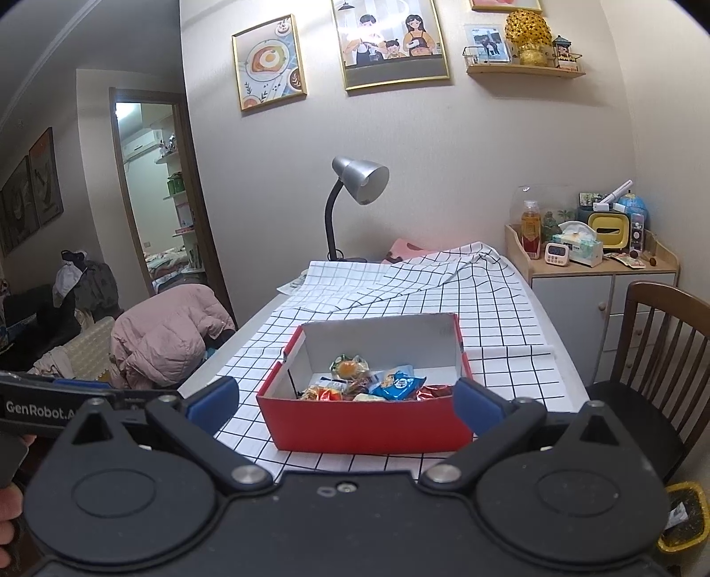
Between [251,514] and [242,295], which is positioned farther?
[242,295]

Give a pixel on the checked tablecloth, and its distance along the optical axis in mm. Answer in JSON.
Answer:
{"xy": [488, 310], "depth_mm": 746}

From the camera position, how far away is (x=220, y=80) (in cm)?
113.0

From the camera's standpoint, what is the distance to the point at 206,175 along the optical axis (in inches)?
52.88

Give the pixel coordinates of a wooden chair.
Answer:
[656, 355]

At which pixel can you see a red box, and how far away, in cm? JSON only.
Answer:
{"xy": [364, 421], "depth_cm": 39.2}

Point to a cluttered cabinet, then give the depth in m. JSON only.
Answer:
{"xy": [590, 266], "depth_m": 0.809}

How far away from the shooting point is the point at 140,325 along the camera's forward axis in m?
1.122

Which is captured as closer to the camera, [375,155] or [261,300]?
[375,155]

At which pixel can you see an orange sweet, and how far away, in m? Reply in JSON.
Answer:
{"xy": [349, 367], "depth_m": 0.580}

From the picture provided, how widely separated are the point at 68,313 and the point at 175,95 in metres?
2.066

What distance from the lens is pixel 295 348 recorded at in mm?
549

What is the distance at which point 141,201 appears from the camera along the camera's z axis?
3.558 m

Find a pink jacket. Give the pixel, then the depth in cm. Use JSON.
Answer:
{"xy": [168, 337], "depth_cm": 109.7}

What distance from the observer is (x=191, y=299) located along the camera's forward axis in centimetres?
126.1

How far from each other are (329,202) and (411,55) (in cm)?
64.3

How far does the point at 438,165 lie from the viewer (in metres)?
1.099

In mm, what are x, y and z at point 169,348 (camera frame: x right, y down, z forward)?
(-649, 167, 1068)

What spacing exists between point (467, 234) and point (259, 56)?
1.115 meters

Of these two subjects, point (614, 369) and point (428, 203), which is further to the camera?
point (428, 203)

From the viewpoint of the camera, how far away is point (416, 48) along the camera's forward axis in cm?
91.6

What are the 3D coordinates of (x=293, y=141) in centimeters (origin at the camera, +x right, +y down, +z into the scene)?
(-22.0, -63.8, 118.9)

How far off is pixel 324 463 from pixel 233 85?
142.9cm
